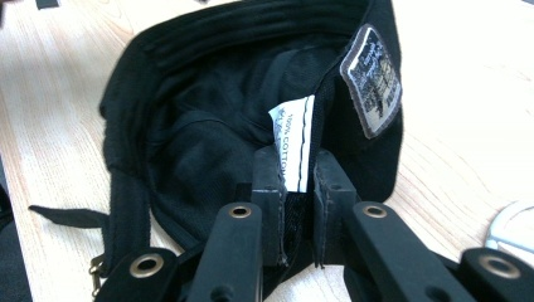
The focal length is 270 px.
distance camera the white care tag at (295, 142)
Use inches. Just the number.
3.5
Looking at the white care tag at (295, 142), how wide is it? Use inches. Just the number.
0.5
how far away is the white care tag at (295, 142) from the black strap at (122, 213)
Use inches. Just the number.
4.1
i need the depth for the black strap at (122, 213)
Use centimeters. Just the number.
14.0
